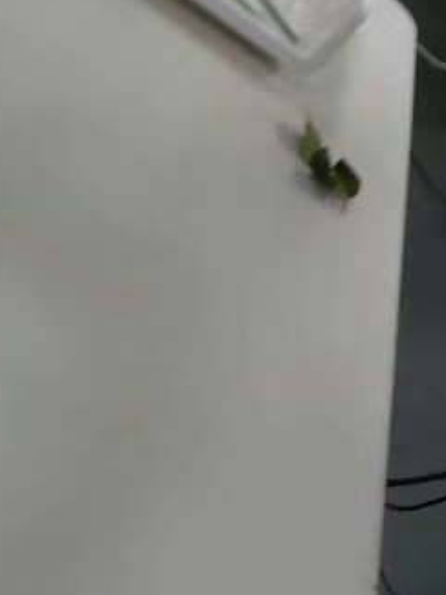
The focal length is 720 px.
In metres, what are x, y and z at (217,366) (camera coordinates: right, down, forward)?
(-0.004, 0.050, 0.551)

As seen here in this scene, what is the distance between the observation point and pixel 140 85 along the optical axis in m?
0.650

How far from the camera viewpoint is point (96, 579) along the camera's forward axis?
1.407 ft

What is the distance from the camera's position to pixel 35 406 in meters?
0.452

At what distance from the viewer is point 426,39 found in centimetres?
315.1

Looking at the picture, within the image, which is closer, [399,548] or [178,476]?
[178,476]

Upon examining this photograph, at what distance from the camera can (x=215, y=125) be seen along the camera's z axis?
685 millimetres

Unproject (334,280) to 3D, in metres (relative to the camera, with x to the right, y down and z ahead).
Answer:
(0.104, -0.018, 0.678)

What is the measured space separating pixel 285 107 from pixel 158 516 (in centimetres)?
47.0

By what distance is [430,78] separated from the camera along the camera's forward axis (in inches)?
115.66

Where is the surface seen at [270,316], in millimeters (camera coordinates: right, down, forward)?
(39, 15, 608)

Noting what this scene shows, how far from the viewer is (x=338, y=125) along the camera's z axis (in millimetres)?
813

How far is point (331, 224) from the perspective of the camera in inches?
28.20

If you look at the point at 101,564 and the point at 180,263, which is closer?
the point at 101,564

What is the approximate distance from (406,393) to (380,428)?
132.9 centimetres

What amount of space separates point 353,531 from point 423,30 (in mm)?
3075

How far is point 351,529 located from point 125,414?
19.6 cm

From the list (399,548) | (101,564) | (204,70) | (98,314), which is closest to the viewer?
(101,564)

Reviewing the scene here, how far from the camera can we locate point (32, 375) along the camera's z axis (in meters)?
0.461

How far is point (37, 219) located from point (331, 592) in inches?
13.01

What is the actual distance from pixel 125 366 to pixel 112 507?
0.311ft

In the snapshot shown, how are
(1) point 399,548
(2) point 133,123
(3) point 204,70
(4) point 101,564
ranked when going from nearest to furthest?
(4) point 101,564, (2) point 133,123, (3) point 204,70, (1) point 399,548
